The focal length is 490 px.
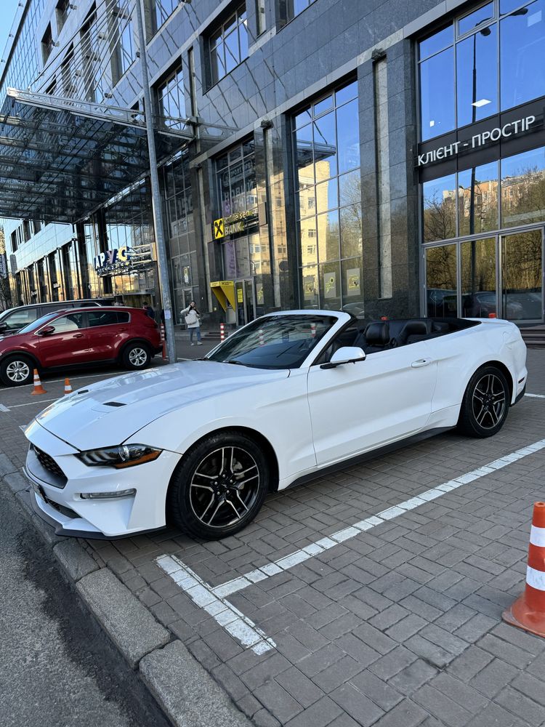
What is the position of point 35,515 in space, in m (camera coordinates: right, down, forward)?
(-2.00, 1.28, 4.13)

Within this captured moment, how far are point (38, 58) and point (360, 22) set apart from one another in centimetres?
4211

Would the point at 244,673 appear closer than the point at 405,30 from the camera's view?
Yes

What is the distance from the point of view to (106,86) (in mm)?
33531

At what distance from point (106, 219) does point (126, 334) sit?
1118 inches

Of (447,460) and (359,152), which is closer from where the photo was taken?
(447,460)

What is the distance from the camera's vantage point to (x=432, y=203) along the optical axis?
595 inches

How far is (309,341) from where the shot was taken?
4.13m

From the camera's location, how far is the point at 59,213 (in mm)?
37469

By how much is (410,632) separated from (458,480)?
2.03 m

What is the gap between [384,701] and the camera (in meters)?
1.96

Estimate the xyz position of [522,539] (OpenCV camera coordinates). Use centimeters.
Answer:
(158, 111, 310)

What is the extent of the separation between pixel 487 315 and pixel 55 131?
20.0 metres

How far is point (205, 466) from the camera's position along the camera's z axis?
10.6ft

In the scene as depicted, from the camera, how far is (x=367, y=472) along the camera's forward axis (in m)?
4.53

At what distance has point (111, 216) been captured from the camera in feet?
119

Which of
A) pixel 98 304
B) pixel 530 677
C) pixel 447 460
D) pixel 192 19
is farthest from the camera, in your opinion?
pixel 192 19

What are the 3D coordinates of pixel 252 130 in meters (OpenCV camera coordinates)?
(-0.87, -10.11, 21.30)

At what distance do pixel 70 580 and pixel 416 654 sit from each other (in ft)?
7.17

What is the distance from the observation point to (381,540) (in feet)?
10.6

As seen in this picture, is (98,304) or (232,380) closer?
(232,380)

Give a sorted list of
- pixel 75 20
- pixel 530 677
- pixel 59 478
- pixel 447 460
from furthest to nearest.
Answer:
pixel 75 20 → pixel 447 460 → pixel 59 478 → pixel 530 677

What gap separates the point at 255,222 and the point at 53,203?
764 inches
